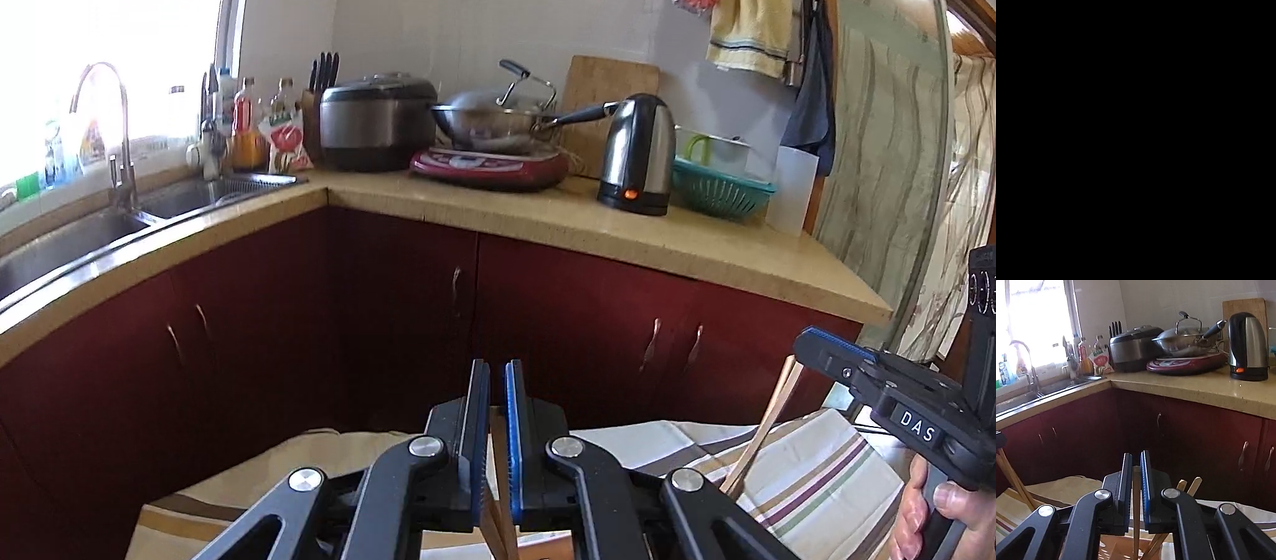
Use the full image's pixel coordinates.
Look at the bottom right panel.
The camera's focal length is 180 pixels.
The surface at 1191,413 appears at a camera distance of 57 cm.
The distance from the camera to the surface at 1086,305 is 126 cm.
The camera's distance to the surface at 1048,321 comes out to 121 cm.
